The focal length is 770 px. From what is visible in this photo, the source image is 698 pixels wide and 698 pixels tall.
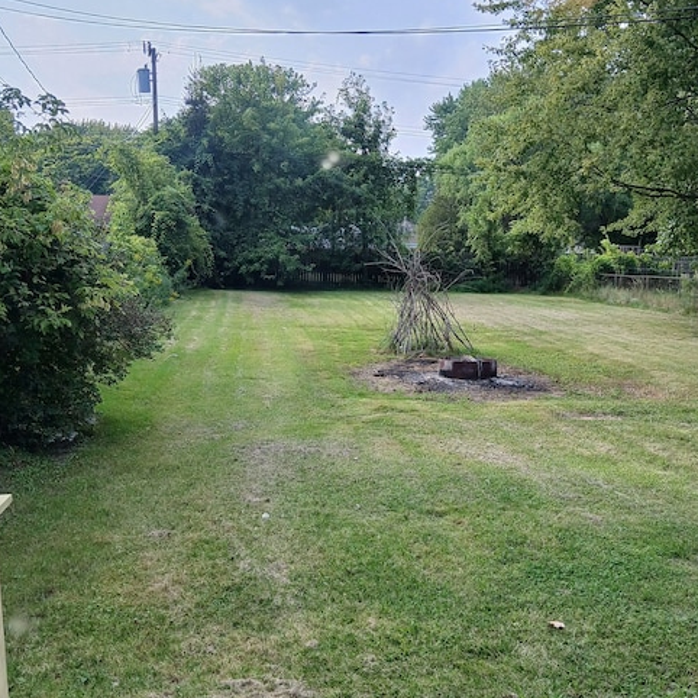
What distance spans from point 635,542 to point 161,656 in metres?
2.48

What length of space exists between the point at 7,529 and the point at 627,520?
11.3 feet

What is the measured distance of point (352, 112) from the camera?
1077 inches

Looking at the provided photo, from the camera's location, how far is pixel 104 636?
10.1 ft

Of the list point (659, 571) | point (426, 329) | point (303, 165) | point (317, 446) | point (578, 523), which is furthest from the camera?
point (303, 165)

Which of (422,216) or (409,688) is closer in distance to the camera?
(409,688)

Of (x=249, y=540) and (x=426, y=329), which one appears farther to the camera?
(x=426, y=329)

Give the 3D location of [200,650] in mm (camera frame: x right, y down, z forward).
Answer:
(-566, 1155, 2954)

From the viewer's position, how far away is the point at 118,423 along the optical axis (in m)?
6.85

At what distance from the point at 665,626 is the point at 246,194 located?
2330 cm

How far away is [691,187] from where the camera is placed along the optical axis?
1569 centimetres

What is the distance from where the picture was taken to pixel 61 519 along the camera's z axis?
4.46 m

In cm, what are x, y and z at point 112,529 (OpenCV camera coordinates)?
(-130, 100, 431)

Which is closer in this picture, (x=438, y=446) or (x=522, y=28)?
(x=438, y=446)

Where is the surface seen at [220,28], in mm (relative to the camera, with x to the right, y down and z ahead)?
(-2276, -5724, 14151)

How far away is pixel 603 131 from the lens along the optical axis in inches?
576

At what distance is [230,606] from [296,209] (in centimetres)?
2337

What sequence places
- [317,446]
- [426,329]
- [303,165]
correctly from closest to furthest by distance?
[317,446], [426,329], [303,165]

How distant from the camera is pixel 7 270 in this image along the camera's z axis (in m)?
5.12

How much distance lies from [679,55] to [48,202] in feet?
41.1

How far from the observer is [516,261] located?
27.1m

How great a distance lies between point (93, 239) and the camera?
19.5 ft

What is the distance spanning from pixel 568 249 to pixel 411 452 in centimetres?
2236
